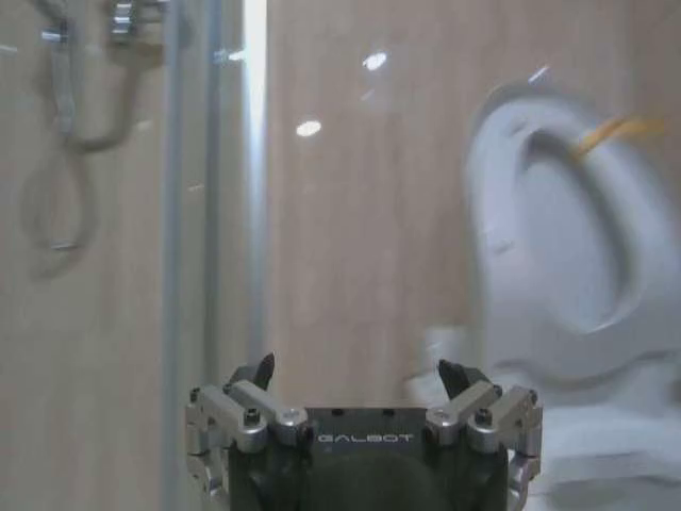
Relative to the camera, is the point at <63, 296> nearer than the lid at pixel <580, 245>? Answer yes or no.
no
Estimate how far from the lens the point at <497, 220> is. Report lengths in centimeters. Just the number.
59.2
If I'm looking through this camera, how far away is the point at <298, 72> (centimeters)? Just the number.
90.4
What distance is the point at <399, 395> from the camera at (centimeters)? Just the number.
80.1
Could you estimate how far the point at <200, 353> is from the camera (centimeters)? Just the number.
79.0
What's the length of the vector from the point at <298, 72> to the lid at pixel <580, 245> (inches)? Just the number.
28.2
